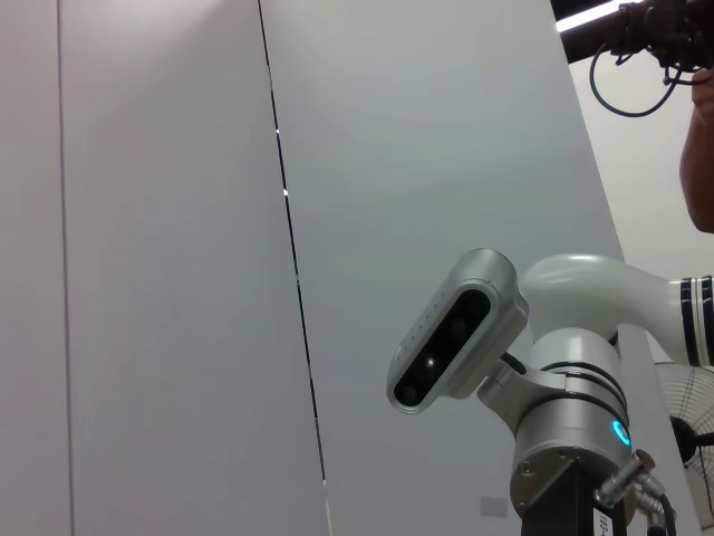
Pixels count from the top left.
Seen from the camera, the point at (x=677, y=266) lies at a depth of 2.222 m.
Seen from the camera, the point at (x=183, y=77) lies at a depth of 0.792 m.
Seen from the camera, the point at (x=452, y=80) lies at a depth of 0.892 m.
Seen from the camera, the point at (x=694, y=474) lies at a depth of 2.377 m.
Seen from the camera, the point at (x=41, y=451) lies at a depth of 0.478 m.
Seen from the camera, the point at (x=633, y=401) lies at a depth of 0.733 m.
